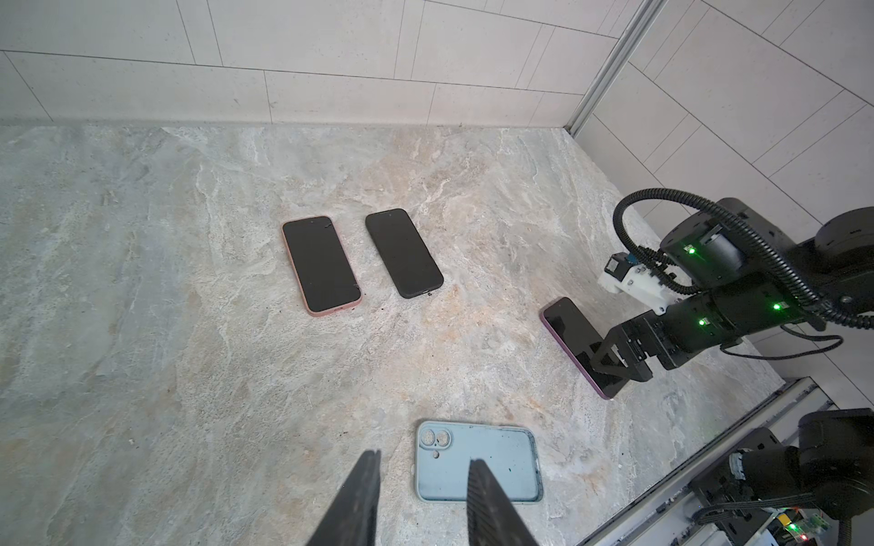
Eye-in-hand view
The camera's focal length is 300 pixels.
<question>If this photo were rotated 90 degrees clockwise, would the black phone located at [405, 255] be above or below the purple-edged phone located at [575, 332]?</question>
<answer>above</answer>
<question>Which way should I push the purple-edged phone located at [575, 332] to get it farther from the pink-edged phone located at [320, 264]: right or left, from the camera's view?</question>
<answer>right</answer>
